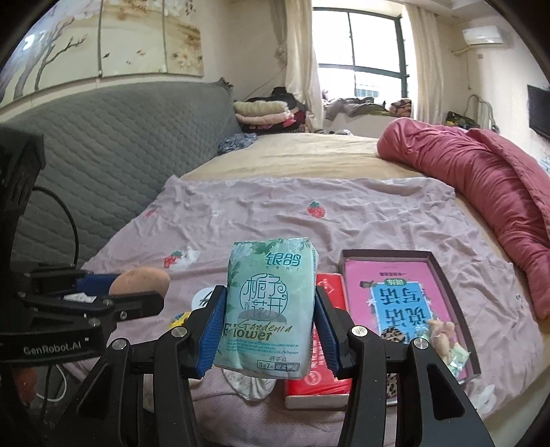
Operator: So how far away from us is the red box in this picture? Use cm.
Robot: Estimated at 17.9 cm.
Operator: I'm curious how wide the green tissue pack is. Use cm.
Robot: My estimate is 4.4 cm.
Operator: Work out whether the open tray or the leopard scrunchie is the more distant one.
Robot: The open tray sits farther back.
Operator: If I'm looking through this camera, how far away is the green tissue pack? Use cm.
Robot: It's roughly 10.0 cm from the lens.
